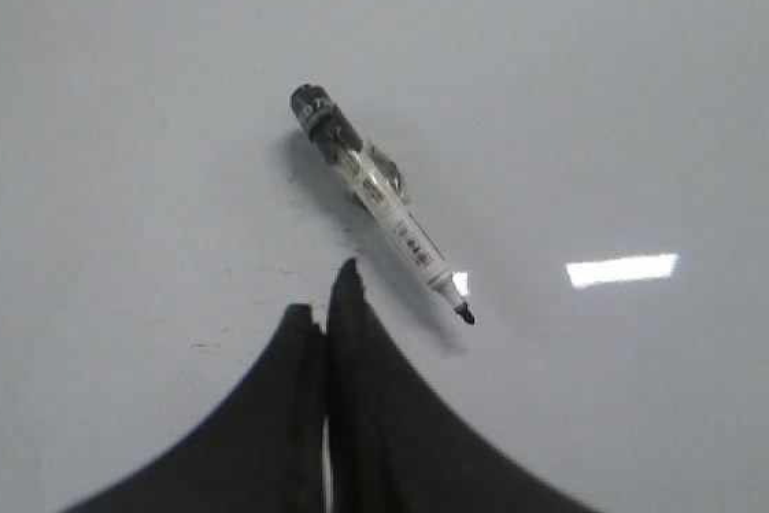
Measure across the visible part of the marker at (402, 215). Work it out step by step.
Actual size ~ 13.1 cm
Edges: (297, 88), (466, 292)
Size in pixels = sqrt((466 - 297)**2 + (292 - 88)**2) = 265 px
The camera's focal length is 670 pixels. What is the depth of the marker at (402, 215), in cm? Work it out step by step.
Depth = focal length * actual size / size in pixels = 670 * 13.1 / 265 = 33.1 cm
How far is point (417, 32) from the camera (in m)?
0.362
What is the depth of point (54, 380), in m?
0.340
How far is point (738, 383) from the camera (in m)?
0.306
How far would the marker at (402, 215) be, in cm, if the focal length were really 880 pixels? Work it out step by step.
Depth = focal length * actual size / size in pixels = 880 * 13.1 / 265 = 43.5 cm
